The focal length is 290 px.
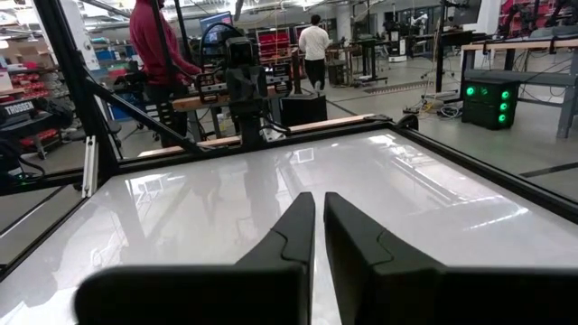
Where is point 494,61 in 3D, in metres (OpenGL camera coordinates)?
(2.485, 1.231, -3.503)

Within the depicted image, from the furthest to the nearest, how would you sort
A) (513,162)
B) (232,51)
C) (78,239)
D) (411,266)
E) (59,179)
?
(513,162)
(59,179)
(232,51)
(78,239)
(411,266)

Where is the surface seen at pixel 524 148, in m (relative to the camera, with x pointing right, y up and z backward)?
(2.003, 0.129, -2.466)

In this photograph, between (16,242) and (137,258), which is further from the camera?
(16,242)

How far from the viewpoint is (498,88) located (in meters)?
2.869

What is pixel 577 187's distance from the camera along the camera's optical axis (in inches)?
73.00

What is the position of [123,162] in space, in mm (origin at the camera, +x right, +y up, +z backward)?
(-433, 2, -761)

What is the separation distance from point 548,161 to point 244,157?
2567 mm

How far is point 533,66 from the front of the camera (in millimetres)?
3150

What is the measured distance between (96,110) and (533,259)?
2.748 ft

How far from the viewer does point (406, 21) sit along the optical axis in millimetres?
4305

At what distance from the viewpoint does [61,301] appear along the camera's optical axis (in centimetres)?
33.7

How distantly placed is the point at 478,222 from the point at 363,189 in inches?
6.75

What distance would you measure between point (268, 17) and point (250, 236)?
424.0 centimetres

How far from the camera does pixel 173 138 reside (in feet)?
2.387

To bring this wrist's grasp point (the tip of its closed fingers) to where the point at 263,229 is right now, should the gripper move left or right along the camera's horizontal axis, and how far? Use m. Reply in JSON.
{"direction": "left", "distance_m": 0.047}

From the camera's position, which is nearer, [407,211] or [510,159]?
[407,211]

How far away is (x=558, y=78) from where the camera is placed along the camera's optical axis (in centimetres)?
258.9

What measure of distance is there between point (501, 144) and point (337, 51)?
2689mm

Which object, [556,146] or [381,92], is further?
[381,92]

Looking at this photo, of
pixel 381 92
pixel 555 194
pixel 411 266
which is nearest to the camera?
pixel 411 266

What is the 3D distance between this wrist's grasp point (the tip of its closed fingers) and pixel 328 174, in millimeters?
460

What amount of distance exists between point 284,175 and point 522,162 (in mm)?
2453

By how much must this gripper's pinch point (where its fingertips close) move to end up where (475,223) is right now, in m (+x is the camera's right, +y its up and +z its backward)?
(0.227, -0.058, -0.261)

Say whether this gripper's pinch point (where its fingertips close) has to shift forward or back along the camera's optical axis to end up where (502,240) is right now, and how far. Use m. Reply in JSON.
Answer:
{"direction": "forward", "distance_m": 0.225}

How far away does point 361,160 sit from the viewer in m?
0.608

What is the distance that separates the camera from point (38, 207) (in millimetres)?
621
